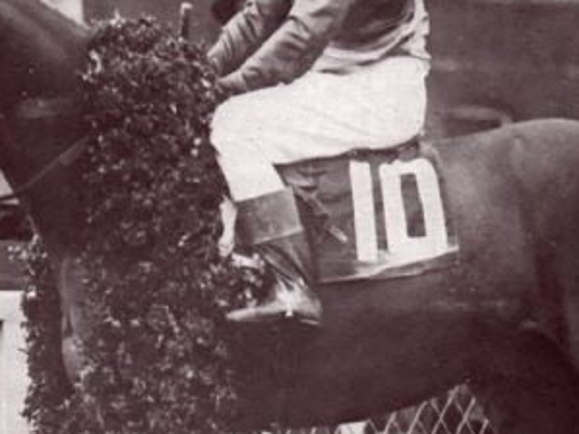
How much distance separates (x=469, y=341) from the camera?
693 cm

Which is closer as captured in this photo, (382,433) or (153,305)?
(153,305)

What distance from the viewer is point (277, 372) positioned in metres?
6.64

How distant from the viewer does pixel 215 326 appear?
6409mm

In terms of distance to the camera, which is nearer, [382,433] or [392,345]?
[392,345]

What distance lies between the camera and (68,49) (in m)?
6.46

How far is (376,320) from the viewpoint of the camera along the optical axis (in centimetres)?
673

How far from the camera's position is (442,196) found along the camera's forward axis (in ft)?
22.4

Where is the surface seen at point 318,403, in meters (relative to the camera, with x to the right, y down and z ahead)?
(0.08, 0.53, 6.75)

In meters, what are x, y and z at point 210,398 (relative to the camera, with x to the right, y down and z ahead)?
(-0.21, 0.48, 6.37)

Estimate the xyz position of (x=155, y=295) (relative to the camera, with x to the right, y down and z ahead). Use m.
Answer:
(-0.35, 0.21, 6.31)

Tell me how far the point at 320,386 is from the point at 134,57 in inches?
42.7

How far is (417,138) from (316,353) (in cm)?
72

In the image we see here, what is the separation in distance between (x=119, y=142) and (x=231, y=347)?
2.14 feet

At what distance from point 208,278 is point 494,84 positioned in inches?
431

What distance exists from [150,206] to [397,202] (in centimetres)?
80

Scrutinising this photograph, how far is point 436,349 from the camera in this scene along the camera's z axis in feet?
22.6

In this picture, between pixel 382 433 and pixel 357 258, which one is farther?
pixel 382 433

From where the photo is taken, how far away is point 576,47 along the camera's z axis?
17.8m

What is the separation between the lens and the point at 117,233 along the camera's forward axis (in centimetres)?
634

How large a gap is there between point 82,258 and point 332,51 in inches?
40.8
